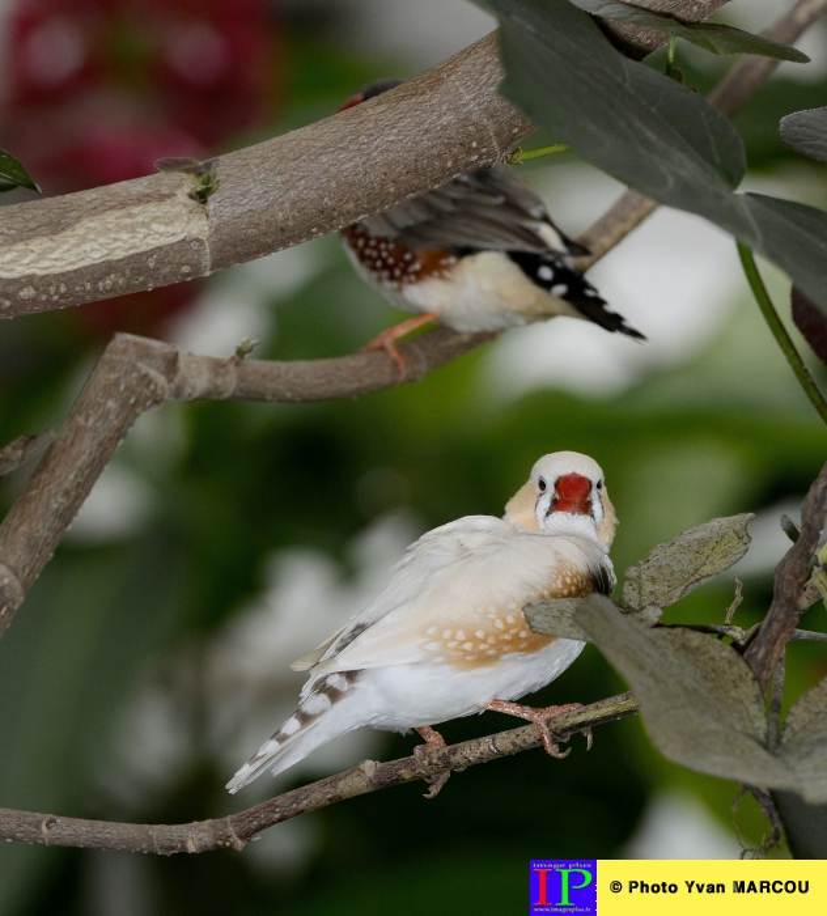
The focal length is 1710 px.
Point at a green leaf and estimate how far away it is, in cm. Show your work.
Location: (686, 562)
Opposite edges: (623, 599), (754, 517)
Size in pixels = √((754 − 623)² + (599 − 517)²) = 155 px
True size ≈ 3.1 cm
Distance from the camera = focal length × true size ÷ size in pixels = 1710 × 3.1 ÷ 155 = 34.2 cm
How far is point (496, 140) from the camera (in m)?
0.404
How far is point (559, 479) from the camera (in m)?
0.372
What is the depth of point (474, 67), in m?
0.407
